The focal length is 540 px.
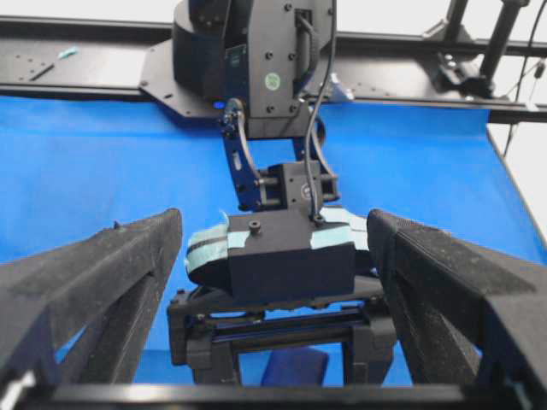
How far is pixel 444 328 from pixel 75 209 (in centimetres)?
44.2

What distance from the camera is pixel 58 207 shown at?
0.51 meters

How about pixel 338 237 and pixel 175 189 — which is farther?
pixel 175 189

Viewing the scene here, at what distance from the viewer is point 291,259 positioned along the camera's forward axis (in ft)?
0.74

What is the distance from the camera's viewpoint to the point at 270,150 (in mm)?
589

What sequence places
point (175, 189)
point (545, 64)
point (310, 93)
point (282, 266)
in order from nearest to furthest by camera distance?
point (282, 266)
point (175, 189)
point (310, 93)
point (545, 64)

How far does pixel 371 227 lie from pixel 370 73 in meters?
0.60

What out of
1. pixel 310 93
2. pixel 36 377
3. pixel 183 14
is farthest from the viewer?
pixel 310 93

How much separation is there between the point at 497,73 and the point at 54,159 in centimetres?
58.7

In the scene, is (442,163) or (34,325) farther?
(442,163)

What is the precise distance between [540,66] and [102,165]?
0.61 metres

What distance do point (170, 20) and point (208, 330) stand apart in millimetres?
591

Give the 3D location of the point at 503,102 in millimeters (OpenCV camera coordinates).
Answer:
(295, -122, 667)

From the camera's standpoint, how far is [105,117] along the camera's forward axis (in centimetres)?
60.5

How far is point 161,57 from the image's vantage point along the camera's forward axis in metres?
0.66

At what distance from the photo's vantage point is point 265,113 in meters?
0.30

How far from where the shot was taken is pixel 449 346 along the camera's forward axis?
0.13 m

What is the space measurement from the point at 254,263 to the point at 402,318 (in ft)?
0.32

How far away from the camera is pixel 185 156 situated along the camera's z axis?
57.4 cm

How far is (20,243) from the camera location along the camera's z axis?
0.48 metres

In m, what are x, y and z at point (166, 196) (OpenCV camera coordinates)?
(-0.096, -0.005, 0.532)

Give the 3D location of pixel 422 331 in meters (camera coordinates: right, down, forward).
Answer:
(0.038, 0.031, 0.130)
